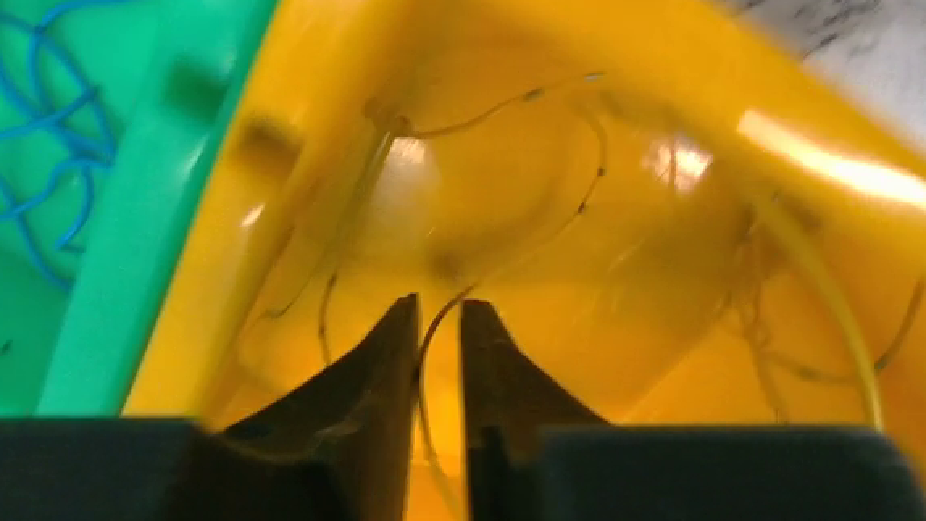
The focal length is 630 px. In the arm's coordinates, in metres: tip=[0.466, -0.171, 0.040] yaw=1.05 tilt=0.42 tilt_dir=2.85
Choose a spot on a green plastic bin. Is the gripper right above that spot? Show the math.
Green plastic bin: pixel (33, 347)
Where the gripper would land: (452, 285)
Gap right in the image ~ -0.108 m
Gap up in the image ~ -0.013 m
Image right, in the arm's axes = (cos(yaw), sin(yaw)) = (cos(1.05), sin(1.05)) = (0.498, 0.867)
Image up, in the arm's axes = (-sin(yaw), cos(yaw)) = (-0.867, 0.498)
Move = gap right * image right + gap up * image up = -0.108 * (0.498, 0.867) + (-0.013) * (-0.867, 0.498) = (-0.043, -0.100) m
Target = tip + move = (0.466, -0.171) + (-0.043, -0.100) = (0.423, -0.271) m
Distance to move = sqrt((-0.043)**2 + (-0.100)**2) = 0.109 m
Lined up (within 0.02 m)? 0.109 >= 0.02, so no
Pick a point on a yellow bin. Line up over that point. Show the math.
Yellow bin: pixel (494, 110)
Where the gripper would land: (452, 285)
Gap right in the image ~ 0.010 m
Gap up in the image ~ 0.046 m
Image right, in the arm's axes = (cos(yaw), sin(yaw)) = (cos(1.05), sin(1.05)) = (0.498, 0.867)
Image up, in the arm's axes = (-sin(yaw), cos(yaw)) = (-0.867, 0.498)
Move = gap right * image right + gap up * image up = 0.010 * (0.498, 0.867) + 0.046 * (-0.867, 0.498) = (-0.035, 0.032) m
Target = tip + move = (0.466, -0.171) + (-0.035, 0.032) = (0.431, -0.139) m
Distance to move = sqrt((-0.035)**2 + 0.032**2) = 0.047 m
Already lined up (within 0.02 m)? 0.047 >= 0.02, so no
